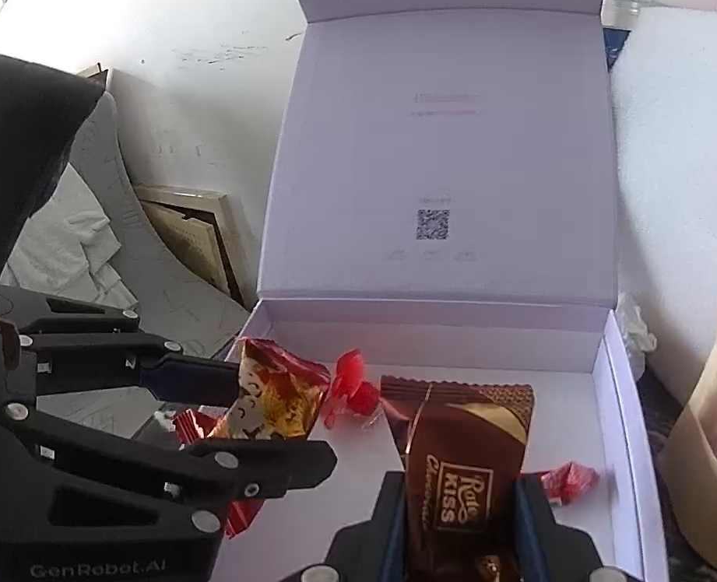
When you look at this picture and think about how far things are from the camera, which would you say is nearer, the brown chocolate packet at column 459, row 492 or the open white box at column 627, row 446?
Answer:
Going with the brown chocolate packet.
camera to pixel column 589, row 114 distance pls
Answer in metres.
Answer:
0.268 metres, roughly.
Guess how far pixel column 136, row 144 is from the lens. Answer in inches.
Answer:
The camera is 38.6 inches from pixel column 136, row 144.
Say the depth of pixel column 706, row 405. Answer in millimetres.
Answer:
Looks like 180 millimetres.
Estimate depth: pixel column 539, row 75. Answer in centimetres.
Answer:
I'd estimate 28.2 centimetres.
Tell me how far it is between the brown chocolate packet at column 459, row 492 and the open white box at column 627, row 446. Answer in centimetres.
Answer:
Just about 14.3 centimetres.
